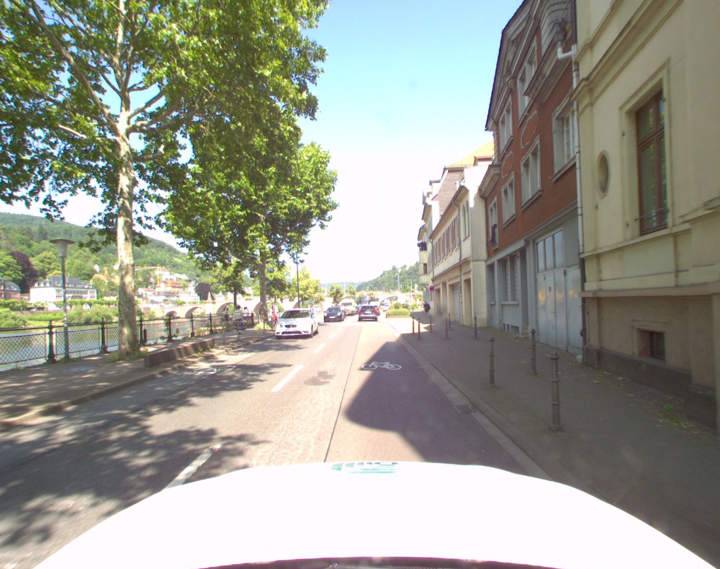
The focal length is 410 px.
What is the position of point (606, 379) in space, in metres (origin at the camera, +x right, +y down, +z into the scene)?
(4.16, 1.59, 6.90)

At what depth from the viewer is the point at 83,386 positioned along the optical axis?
8.20 m

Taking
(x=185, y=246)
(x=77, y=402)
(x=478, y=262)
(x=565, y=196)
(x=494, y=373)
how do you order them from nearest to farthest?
1. (x=77, y=402)
2. (x=494, y=373)
3. (x=565, y=196)
4. (x=478, y=262)
5. (x=185, y=246)

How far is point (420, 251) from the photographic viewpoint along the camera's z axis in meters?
51.4

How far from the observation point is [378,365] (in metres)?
10.4

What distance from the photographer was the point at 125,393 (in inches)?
306

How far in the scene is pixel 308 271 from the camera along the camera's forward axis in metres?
63.9

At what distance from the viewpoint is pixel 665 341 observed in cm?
596

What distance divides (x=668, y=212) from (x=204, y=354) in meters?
12.2

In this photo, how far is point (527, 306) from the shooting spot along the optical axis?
1514 cm

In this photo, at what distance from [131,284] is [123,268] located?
517 mm

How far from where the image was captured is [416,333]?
64.2 ft

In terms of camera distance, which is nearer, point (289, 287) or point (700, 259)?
point (700, 259)

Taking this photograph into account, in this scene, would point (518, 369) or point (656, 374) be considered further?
point (518, 369)

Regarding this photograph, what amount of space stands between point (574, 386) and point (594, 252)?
10.0 ft

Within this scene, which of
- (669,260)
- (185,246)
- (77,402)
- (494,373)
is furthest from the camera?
(185,246)

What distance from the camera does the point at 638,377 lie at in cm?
660

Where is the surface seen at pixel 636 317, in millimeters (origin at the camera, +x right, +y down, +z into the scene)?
(4544, 547, 6783)

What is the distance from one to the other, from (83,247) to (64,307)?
5.62m

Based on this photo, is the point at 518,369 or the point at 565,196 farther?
the point at 565,196

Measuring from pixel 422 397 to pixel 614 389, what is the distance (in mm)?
2849

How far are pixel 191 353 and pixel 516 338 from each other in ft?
36.0

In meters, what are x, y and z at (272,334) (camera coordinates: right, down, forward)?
(-4.63, 2.66, 21.86)
